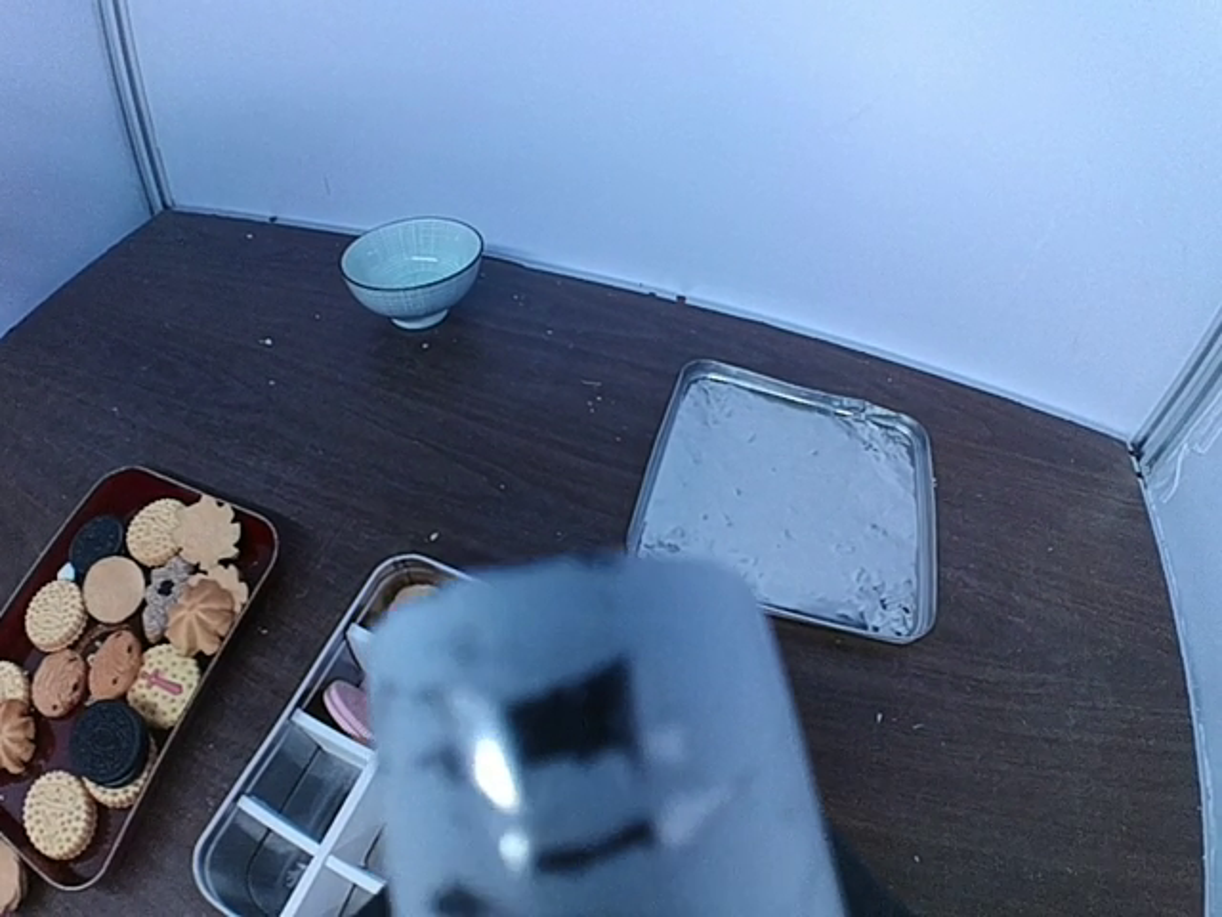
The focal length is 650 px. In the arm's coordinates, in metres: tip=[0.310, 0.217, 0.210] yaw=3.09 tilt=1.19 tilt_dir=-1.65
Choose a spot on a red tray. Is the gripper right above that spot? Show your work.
Red tray: pixel (128, 488)
Going straight down, the gripper lands at: (601, 903)
Gap right in the image ~ -0.320 m
Gap up in the image ~ 0.201 m
Image right, in the arm's axes = (cos(yaw), sin(yaw)) = (cos(3.09), sin(3.09)) = (-0.999, 0.052)
Image up, in the arm's axes = (-sin(yaw), cos(yaw)) = (-0.052, -0.999)
Move = gap right * image right + gap up * image up = -0.320 * (-0.999, 0.052) + 0.201 * (-0.052, -0.999) = (0.309, -0.217) m
Goal = tip + move = (0.310, 0.217) + (0.309, -0.217) = (0.619, 0.000) m
Length of the move = sqrt(0.309**2 + (-0.217)**2) = 0.378 m
Lined up (within 0.02 m)? 0.378 >= 0.02, so no
